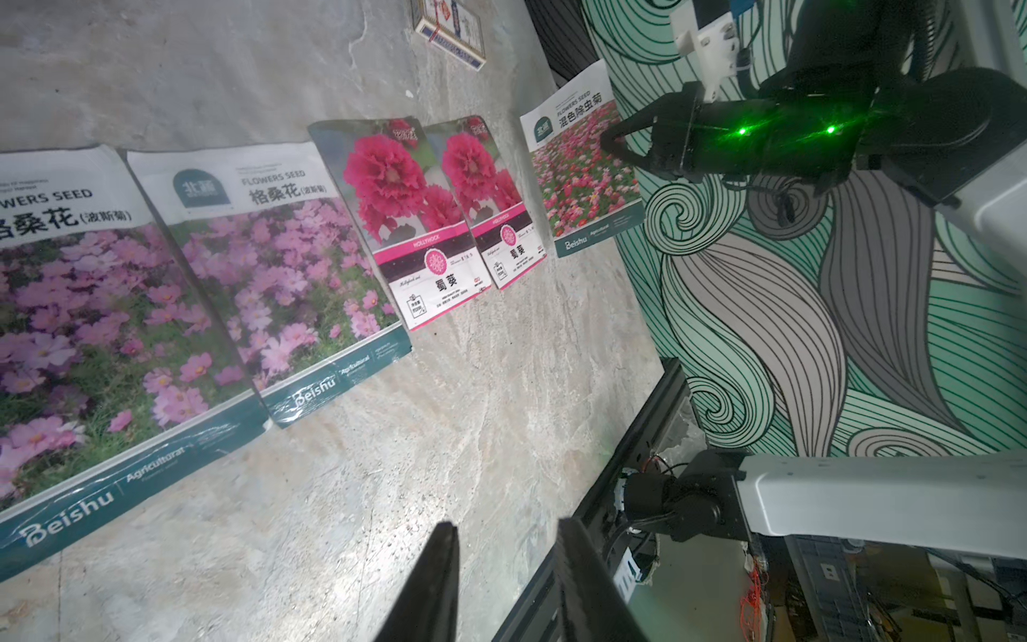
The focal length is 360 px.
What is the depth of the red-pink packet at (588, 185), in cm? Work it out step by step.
Physical size ≈ 18.2 cm
Edge pixels: (561, 87), (603, 239)
Size in pixels = √((603 − 561)² + (239 − 87)²) = 158 px
Depth = focal length × physical size / size in pixels = 360 × 18.2 / 158 = 41.5 cm
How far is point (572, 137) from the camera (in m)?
0.435
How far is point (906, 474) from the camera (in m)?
0.281
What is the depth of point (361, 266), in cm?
29.1
